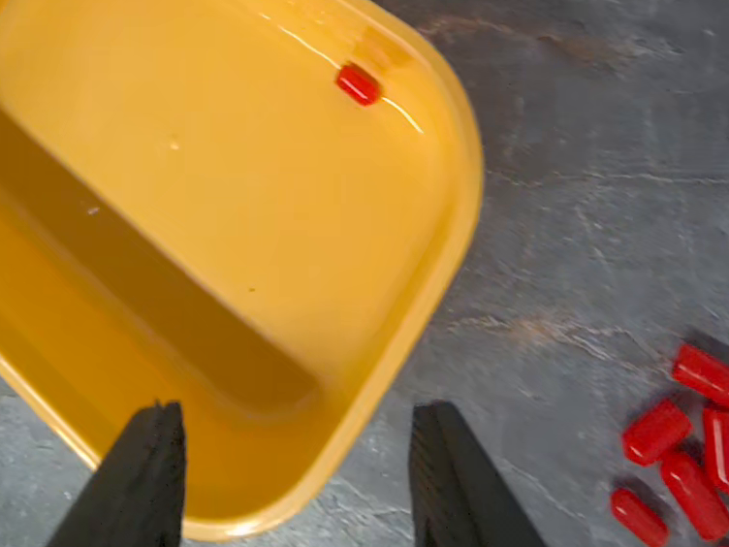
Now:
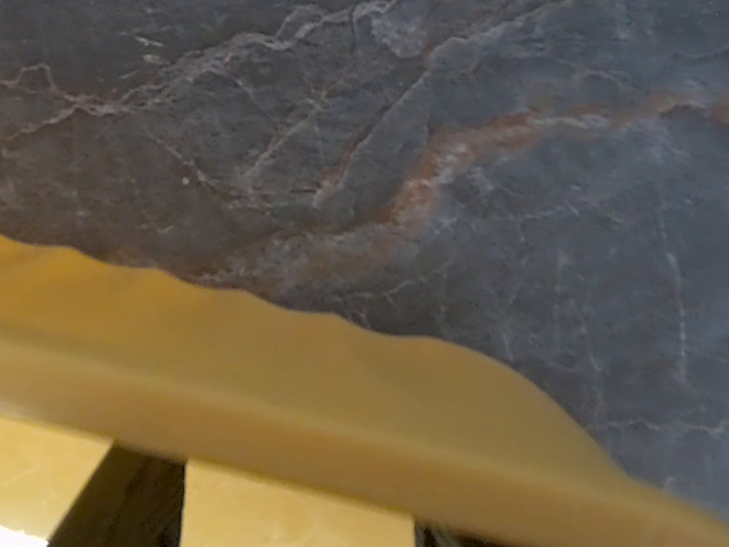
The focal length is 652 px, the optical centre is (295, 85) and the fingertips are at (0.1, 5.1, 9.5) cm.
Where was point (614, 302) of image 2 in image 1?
[490, 110]
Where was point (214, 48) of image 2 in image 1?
out of view
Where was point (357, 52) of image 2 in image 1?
out of view
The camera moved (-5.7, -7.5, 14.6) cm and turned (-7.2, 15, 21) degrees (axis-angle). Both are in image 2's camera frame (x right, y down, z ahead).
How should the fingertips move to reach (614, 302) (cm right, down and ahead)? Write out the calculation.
Same point in image 1: (490, 110)
Lens distortion: small
Without the rotation = (490, 110) rotated by (7.2, -15, -21) degrees = (300, -9)
Disparity in x = 300 - 614 = -314 px
Pixels from centre = 300 - 295 = 5 px
Depth = (focal length × move right - pixels from centre × move ahead) / disparity = (652 × (-5.7) - 5 × 14.6) / (-314) = (-3716.4 - 73) / (-314) = -3789.4 / (-314) = 12.1 cm
Right of the camera ≈ 5.9 cm
Down from the camera ≈ 3.8 cm
From the fingertips = (right, down, depth) - fingertips = (5.9, 3.8, 12.1) - (0.1, 5.1, 9.5) = (5.8, -1.3, 2.6) cm
Would the fingertips close on that exact spot? no
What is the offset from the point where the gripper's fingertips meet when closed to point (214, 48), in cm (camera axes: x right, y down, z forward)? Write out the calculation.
Same point in image 1: out of view, so can't triangulate
Estimated depth ≈ 12.0 cm
Right of the camera = (x - centre x) × depth / focal length = (214 - 295) × 12.0 / 652 = -1.5 cm
Down from the camera = (y - centre y) × depth / focal length = (48 - 85) × 12.0 / 652 = -0.7 cm
From the fingertips = (right, down, depth) - fingertips = (-1.5, -0.7, 12.0) - (0.1, 5.1, 9.5) = (-1.6, -5.8, 2.5) cm
Would the fingertips close on that exact spot? no
